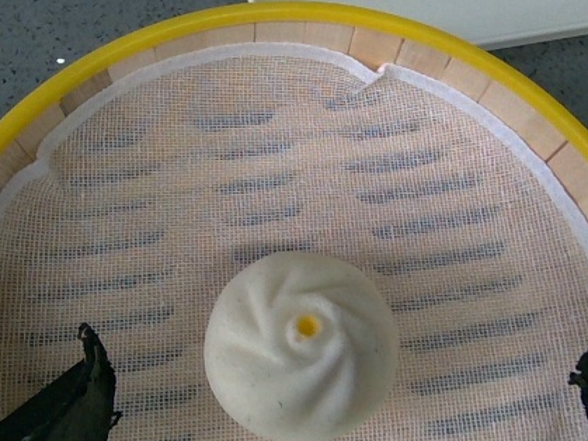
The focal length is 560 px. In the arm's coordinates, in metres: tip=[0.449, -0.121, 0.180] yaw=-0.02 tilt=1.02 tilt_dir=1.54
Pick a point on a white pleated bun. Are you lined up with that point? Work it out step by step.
White pleated bun: pixel (301, 347)
Going straight down, the gripper lands at: (316, 427)
Offset right in the picture: about -0.004 m
Offset up in the picture: about 0.018 m
Picture right, in the arm's axes = (cos(yaw), sin(yaw)) = (cos(-0.02), sin(-0.02)) = (1.000, -0.020)
Picture up, in the arm's axes = (-sin(yaw), cos(yaw)) = (0.020, 1.000)
Move = offset right * picture right + offset up * picture up = -0.004 * (1.000, -0.020) + 0.018 * (0.020, 1.000) = (-0.004, 0.018) m
Goal = tip + move = (0.449, -0.121) + (-0.004, 0.018) = (0.445, -0.103) m
Length of the move = sqrt((-0.004)^2 + 0.018^2) = 0.018 m
Lined up (within 0.02 m)? 0.018 < 0.02, so yes
